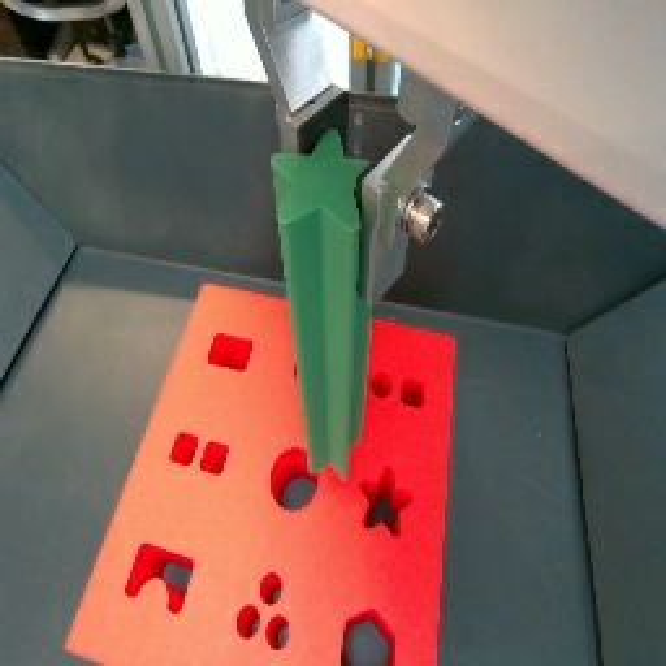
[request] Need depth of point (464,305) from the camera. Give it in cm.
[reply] 40.8 centimeters.
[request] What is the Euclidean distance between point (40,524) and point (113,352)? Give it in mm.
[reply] 131 millimeters.
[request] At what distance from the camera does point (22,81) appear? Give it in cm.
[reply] 36.7 centimeters.
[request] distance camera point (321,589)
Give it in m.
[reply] 0.267 meters.
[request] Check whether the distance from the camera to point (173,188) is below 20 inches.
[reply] Yes.
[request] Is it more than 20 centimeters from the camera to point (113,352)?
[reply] Yes.
